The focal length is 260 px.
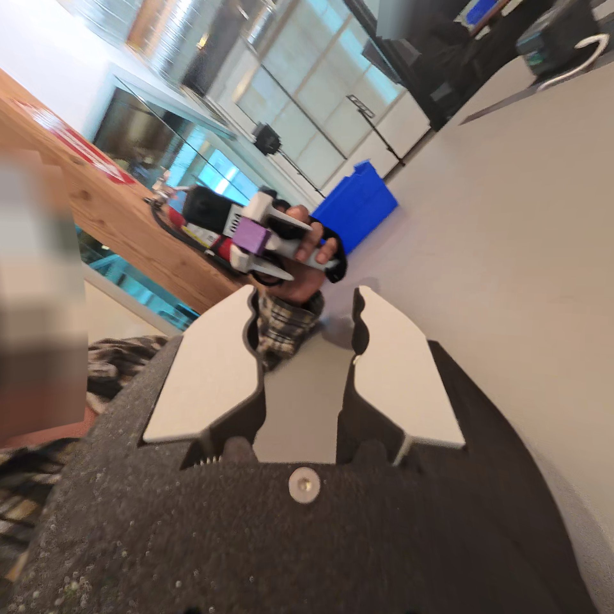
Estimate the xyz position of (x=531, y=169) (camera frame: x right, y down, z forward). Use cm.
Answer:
(21.9, -13.5, 25.1)

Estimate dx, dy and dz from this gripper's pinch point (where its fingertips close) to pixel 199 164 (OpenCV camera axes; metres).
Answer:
(-1.873, -2.471, 4.340)

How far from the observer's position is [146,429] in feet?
0.203

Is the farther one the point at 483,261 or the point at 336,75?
the point at 336,75

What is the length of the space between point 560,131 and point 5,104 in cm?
116.4

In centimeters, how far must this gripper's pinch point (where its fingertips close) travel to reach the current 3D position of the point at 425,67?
256.1

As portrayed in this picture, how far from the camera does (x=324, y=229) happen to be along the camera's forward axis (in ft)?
0.993

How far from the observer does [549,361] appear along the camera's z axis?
0.436ft

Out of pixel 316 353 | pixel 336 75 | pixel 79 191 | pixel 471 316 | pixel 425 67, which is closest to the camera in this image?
pixel 471 316

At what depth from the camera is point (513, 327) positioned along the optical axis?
0.161 metres

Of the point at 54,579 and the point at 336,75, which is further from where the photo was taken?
the point at 336,75

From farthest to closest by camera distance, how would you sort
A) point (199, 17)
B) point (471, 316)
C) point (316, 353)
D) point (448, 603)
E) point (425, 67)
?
1. point (199, 17)
2. point (425, 67)
3. point (316, 353)
4. point (471, 316)
5. point (448, 603)

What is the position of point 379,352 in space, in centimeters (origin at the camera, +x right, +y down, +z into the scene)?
(2.4, 1.5, 8.6)

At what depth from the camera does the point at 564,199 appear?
0.196 meters

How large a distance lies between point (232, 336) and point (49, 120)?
113.4 cm

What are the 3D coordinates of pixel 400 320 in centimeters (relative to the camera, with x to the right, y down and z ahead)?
(3.7, 0.5, 10.1)

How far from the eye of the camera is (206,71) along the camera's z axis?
3.770 meters

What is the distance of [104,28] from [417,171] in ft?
9.524

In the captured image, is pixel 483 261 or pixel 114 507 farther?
pixel 483 261

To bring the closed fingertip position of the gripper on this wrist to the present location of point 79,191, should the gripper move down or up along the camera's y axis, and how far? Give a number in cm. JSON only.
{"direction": "up", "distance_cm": 32.5}

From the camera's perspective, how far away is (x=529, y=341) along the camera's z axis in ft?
0.485

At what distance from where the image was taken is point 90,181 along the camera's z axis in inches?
28.86

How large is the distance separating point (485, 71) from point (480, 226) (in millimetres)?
2383

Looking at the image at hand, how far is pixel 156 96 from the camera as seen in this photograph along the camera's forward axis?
2297mm

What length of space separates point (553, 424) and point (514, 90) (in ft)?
1.861

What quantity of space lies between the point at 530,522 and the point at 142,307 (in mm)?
2754

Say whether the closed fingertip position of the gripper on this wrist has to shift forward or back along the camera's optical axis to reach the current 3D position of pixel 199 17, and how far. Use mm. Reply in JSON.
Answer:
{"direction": "forward", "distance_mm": 2346}
